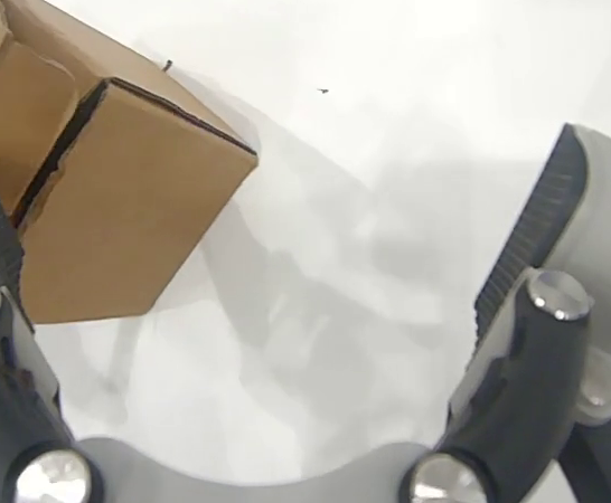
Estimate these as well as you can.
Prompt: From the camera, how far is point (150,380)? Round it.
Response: 0.21 metres

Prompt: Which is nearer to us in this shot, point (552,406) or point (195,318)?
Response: point (552,406)

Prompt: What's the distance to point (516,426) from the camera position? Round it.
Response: 0.07 metres

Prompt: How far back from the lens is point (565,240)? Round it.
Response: 0.08 metres

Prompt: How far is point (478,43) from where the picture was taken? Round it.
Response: 0.17 metres

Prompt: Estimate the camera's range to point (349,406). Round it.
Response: 0.18 metres

